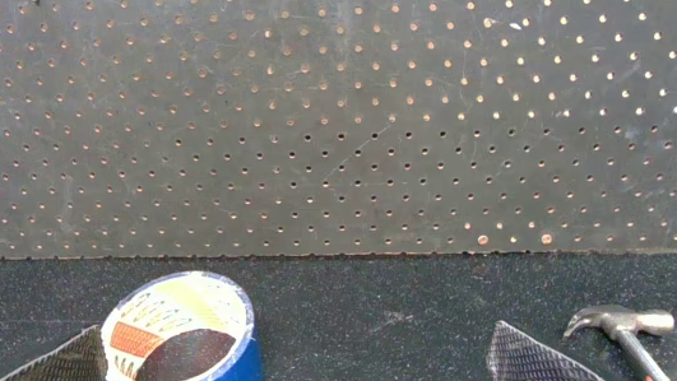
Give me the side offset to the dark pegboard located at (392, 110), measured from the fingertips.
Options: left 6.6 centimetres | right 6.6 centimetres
right 6.6 centimetres
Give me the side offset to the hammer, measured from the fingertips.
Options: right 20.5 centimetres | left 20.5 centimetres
right 20.5 centimetres
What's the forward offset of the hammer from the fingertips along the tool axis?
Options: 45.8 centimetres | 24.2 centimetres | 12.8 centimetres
12.8 centimetres
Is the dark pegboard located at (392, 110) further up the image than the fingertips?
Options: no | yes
yes
